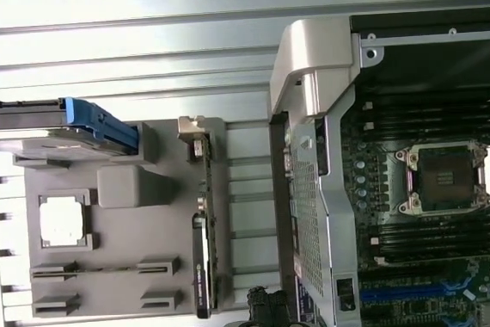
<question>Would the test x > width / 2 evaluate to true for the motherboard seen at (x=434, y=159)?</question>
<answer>Yes</answer>
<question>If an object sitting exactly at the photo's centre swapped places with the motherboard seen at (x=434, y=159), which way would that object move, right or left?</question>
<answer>Right</answer>
